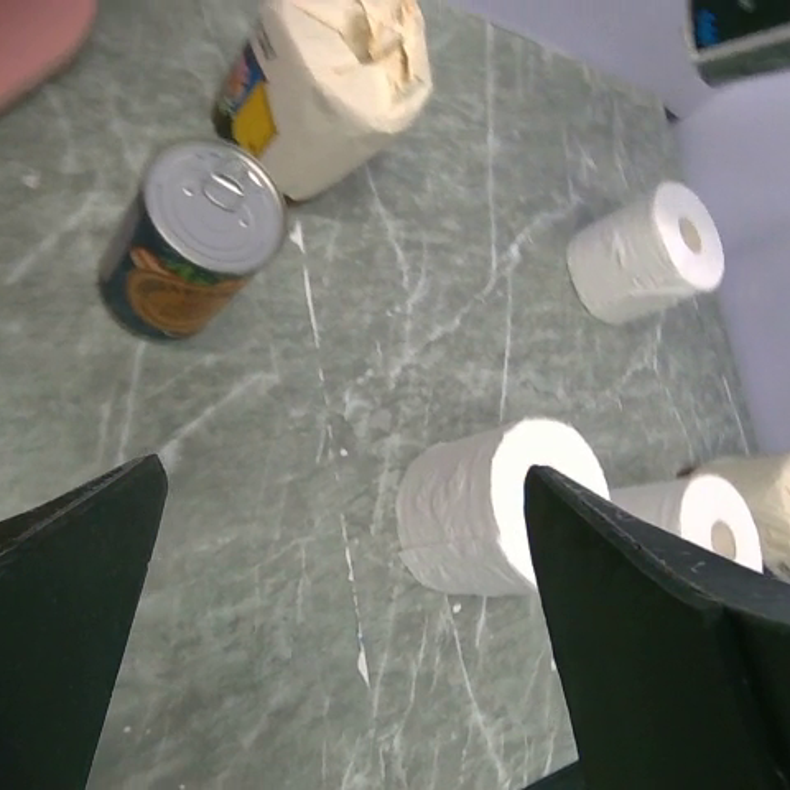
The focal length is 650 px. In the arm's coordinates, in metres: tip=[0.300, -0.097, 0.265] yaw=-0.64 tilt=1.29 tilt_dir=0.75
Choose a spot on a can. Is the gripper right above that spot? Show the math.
Can: pixel (201, 229)
Going straight down, the gripper lands at: (103, 564)
Gap right in the picture ≈ -0.001 m
Gap up in the picture ≈ 0.149 m
Picture right, in the arm's axes = (cos(yaw), sin(yaw)) = (cos(-0.64), sin(-0.64)) = (0.802, -0.597)
Picture up, in the arm's axes = (-sin(yaw), cos(yaw)) = (0.597, 0.802)
Move = gap right × picture right + gap up × picture up = -0.001 × (0.802, -0.597) + 0.149 × (0.597, 0.802) = (0.088, 0.120) m
Target = tip + move = (0.300, -0.097) + (0.088, 0.120) = (0.388, 0.023) m
Distance to move = √(0.088² + 0.120²) = 0.149 m
Lined up (within 0.02 m)? 0.149 ≥ 0.02, so no
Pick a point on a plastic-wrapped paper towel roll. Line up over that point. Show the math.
Plastic-wrapped paper towel roll: pixel (461, 519)
Going straight down, the gripper lands at: (103, 564)
Gap right in the picture ≈ 0.193 m
Gap up in the picture ≈ 0.036 m
Picture right, in the arm's axes = (cos(yaw), sin(yaw)) = (cos(-0.64), sin(-0.64)) = (0.802, -0.597)
Picture up, in the arm's axes = (-sin(yaw), cos(yaw)) = (0.597, 0.802)
Move = gap right × picture right + gap up × picture up = 0.193 × (0.802, -0.597) + 0.036 × (0.597, 0.802) = (0.176, -0.086) m
Target = tip + move = (0.300, -0.097) + (0.176, -0.086) = (0.476, -0.183) m
Distance to move = √(0.176² + (-0.086)²) = 0.196 m
Lined up before moving (within 0.02 m)? 0.196 ≥ 0.02, so no
